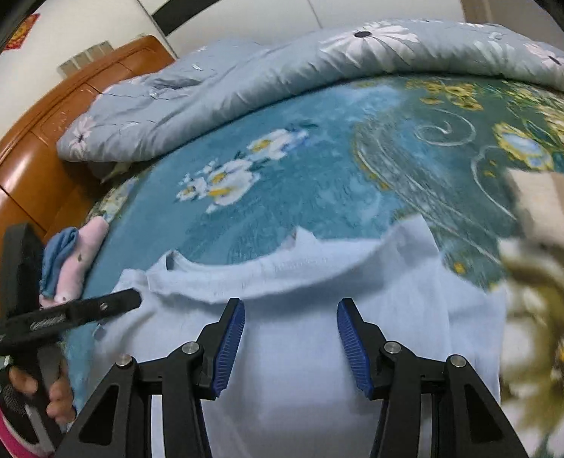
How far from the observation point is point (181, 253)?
0.248m

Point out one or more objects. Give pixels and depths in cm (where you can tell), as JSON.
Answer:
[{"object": "wooden headboard", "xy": [37, 147]}, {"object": "beige garment", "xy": [547, 208]}, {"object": "grey-blue flowered quilt", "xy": [290, 71], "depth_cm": 36.4}]

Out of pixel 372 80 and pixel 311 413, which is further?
pixel 372 80

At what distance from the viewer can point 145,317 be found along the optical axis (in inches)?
7.38

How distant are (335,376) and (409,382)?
0.064m

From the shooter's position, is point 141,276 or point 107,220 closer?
point 141,276

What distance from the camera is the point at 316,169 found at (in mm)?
230

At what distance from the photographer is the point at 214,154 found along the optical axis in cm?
38.5

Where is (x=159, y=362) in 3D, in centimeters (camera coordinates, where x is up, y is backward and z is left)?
(-4.9, -6.8, 4.7)

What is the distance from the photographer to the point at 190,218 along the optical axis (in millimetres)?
286

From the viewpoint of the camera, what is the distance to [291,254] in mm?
153

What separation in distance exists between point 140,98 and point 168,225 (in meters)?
0.662

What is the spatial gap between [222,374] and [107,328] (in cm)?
21.9

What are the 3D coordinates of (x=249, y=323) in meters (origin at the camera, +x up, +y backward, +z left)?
(-0.062, -0.143, 0.022)

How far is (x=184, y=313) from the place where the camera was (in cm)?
17.4

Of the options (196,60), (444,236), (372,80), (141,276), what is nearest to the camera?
(444,236)

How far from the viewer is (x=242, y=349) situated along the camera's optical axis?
13.5cm

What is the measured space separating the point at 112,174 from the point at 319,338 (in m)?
0.921
